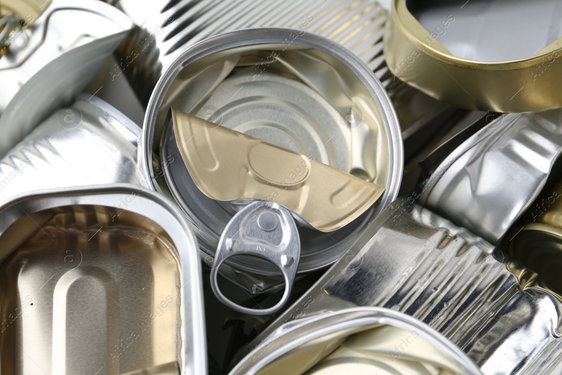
- Distance of the metal ring pull at pixel 262,243 from camera < 0.4 metres? (yes/no)
- yes
- In the actual world, the metal ring pull at pixel 262,243 is how far from the crumpled tin can at pixel 262,116 (metres)?
- 0.049 metres
- does the camera sit more than 0.098 metres from the can rim at pixel 268,38
(yes/no)
- yes
